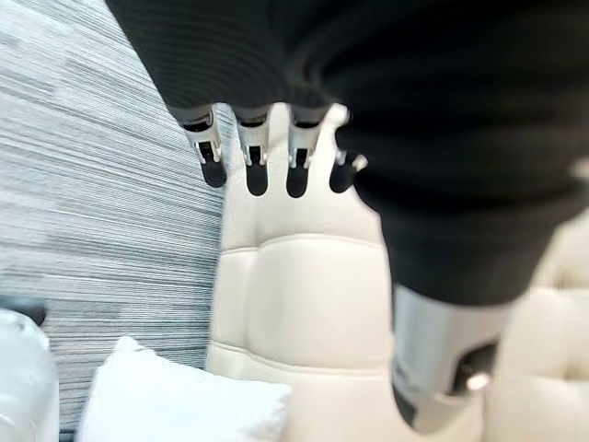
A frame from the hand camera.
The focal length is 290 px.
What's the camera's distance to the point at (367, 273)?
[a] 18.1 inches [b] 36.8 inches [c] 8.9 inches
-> a
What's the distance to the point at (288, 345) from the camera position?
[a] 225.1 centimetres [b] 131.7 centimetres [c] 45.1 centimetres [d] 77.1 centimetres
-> c
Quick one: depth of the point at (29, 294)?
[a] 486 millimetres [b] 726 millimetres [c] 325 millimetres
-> a
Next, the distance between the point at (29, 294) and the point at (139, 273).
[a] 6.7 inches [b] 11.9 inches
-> a
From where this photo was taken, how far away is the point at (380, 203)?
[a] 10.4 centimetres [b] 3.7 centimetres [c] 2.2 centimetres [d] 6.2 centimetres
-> d
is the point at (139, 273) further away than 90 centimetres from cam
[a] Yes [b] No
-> b
